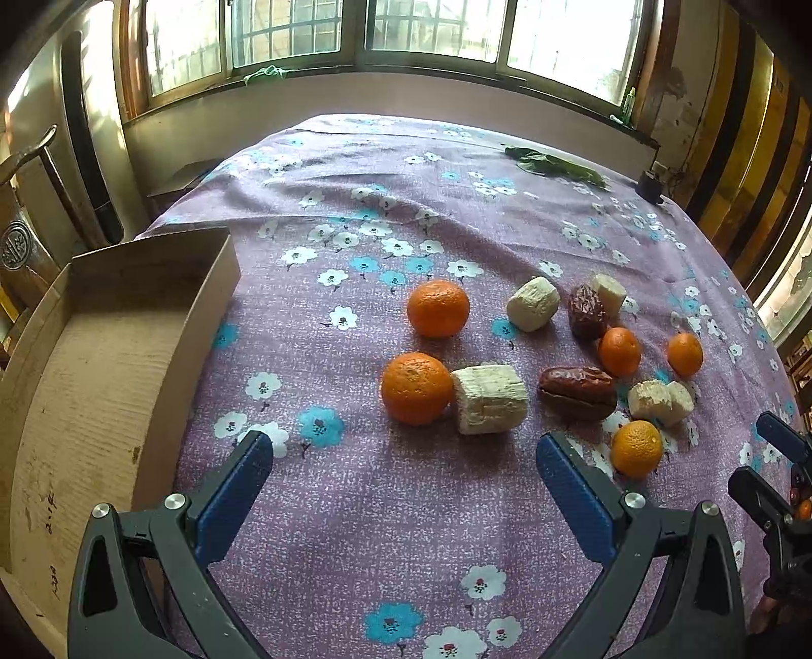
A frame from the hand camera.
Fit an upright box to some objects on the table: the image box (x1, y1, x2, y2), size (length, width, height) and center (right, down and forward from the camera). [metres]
1. brown dried date: [538, 367, 617, 421], [0.047, 0.025, 0.025], [0.095, 0.037, 0.153] m

